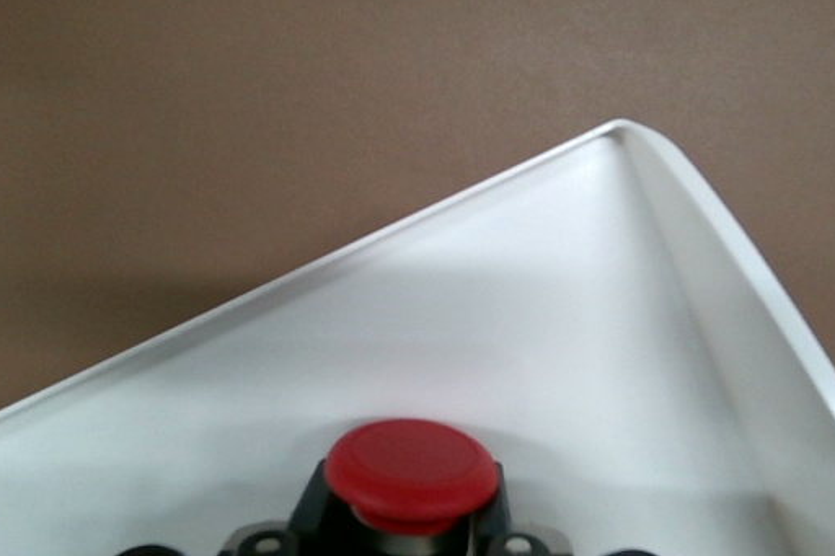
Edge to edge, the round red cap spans 1.5 inches.
